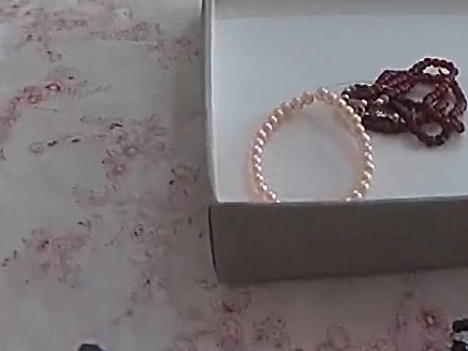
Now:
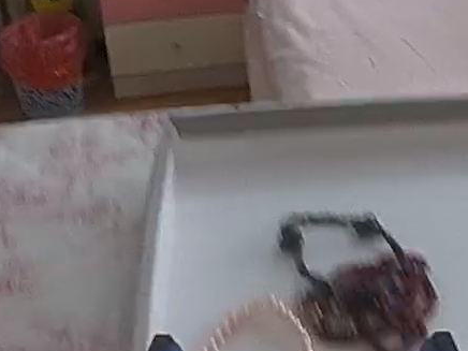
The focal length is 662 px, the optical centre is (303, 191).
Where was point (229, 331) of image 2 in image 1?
[282, 117]
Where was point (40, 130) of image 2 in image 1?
out of view
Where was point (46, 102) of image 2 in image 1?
hidden
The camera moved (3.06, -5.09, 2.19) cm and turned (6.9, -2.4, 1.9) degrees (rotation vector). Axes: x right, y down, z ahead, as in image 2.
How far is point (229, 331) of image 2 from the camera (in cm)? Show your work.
Match in image 1: (282, 117)
Lens distortion: small
Without the rotation = (282, 117) rotated by (-6.9, 2.4, -1.9) degrees = (309, 197)
Shift in y = 197 - 331 = -134 px
Pixels from centre = 197 - 191 = 6 px
Depth = (focal length * move down - pixels from centre * move ahead) / shift = (662 * (-5.09) - 6 * 2.19) / (-134) = (-3369.58 - 13.14) / (-134) = -3382.72 / (-134) = 25.2 cm
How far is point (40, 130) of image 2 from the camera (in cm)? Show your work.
Match in image 1: out of view, so can't triangulate
Estimated depth ≈ 39.5 cm
